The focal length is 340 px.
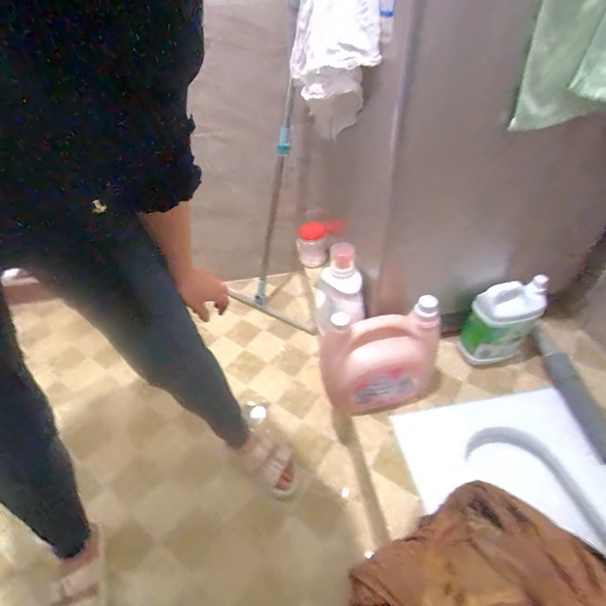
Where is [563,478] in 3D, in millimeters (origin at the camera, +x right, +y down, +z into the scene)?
(530, 357, 700)

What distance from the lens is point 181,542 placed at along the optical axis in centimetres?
78.7

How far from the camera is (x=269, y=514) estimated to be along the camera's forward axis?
0.832 m

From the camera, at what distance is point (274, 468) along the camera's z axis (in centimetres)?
85.2

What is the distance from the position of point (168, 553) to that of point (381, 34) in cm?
108.8

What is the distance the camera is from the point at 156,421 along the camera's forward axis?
3.334 feet

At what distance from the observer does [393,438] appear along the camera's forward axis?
2.513 feet

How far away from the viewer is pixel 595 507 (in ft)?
2.148

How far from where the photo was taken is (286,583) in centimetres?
73.5

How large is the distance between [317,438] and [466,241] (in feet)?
2.101

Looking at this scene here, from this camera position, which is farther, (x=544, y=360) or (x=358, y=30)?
(x=544, y=360)

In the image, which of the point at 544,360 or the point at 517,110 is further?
the point at 544,360

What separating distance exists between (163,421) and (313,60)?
97.8 cm

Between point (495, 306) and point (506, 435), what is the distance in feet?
0.949

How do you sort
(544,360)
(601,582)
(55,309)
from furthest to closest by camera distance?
(55,309) → (544,360) → (601,582)

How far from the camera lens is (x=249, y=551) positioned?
78.0 cm

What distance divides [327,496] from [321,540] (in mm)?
90

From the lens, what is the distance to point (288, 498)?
33.28 inches

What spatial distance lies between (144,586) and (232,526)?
200mm

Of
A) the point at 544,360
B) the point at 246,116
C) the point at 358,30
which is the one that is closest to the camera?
the point at 358,30

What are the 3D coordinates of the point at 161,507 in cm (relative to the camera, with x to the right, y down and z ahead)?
(-34.7, 50.0, 84.3)

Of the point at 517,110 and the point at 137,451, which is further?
the point at 137,451

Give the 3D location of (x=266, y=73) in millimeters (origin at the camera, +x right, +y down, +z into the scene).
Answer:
(-102, -652, 977)
